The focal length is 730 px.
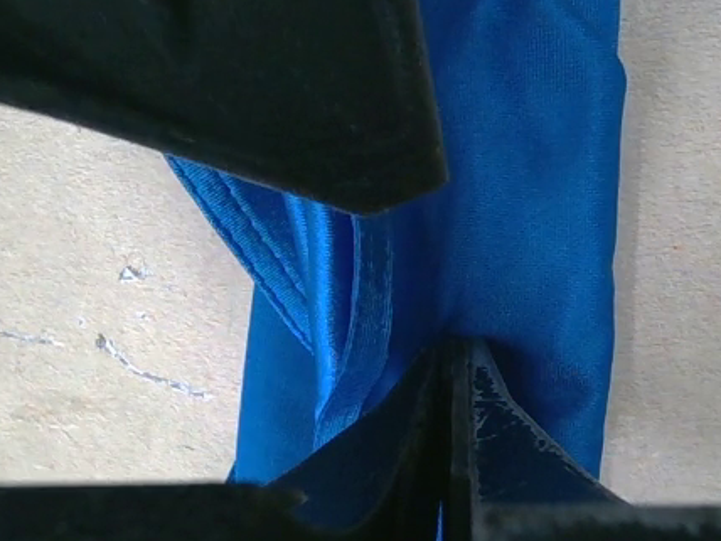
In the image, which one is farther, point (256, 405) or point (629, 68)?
point (256, 405)

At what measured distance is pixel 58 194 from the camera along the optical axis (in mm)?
180

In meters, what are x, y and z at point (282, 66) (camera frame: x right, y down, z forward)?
(-0.008, -0.021, 0.075)

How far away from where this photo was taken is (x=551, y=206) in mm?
136

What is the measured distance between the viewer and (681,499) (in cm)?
14.9

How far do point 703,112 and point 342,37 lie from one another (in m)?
0.085

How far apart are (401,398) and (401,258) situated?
3.6 centimetres

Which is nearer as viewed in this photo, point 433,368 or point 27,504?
point 27,504

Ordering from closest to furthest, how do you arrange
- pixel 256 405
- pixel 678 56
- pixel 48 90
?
pixel 48 90
pixel 678 56
pixel 256 405

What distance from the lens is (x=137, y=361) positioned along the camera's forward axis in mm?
185

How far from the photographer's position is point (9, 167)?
7.17 inches

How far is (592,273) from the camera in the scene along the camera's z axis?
137 millimetres

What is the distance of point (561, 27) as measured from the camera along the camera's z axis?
127mm

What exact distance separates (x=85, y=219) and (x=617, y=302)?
0.121 m

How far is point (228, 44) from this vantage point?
0.072 m

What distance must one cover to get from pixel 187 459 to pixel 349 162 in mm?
124

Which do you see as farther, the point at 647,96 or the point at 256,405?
the point at 256,405

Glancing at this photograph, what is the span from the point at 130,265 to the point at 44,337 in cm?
3.2

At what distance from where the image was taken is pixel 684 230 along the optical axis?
13.4 cm

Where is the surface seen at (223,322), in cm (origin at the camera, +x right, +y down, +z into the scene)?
(-3.0, 1.2, 17.4)

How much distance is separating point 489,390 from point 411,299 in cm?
3.4

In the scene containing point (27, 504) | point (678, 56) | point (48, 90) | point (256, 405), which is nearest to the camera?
point (27, 504)

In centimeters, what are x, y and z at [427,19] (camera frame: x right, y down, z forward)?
(1.2, -4.6, 13.2)
